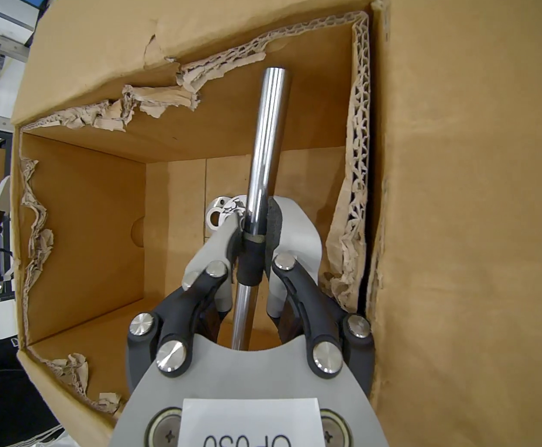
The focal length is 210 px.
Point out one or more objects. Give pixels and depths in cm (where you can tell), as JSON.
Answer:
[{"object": "silver disc", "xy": [217, 209], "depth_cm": 26.7}, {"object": "shiny metal rod", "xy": [264, 153]}]

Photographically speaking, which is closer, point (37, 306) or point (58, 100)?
point (58, 100)

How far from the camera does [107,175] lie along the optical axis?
0.881 ft

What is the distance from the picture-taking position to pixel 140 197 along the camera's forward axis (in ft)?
1.060

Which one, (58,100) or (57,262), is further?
(57,262)

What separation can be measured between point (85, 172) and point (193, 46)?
9.69 inches

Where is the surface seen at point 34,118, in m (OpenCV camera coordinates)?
(-0.233, -0.103, 0.171)

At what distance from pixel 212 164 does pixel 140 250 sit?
19.3 cm

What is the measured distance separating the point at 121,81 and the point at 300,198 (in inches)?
7.52

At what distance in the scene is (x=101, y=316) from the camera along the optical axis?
281 mm

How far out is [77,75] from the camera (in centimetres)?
14.1

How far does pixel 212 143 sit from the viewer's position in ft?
0.740

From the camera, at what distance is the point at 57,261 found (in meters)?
0.224

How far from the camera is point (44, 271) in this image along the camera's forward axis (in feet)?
0.694

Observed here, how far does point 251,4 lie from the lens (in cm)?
8.3

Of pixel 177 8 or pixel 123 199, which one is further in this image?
pixel 123 199

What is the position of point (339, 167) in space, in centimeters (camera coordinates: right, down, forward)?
(7.3, -6.0, 22.6)

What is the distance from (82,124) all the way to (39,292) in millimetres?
196
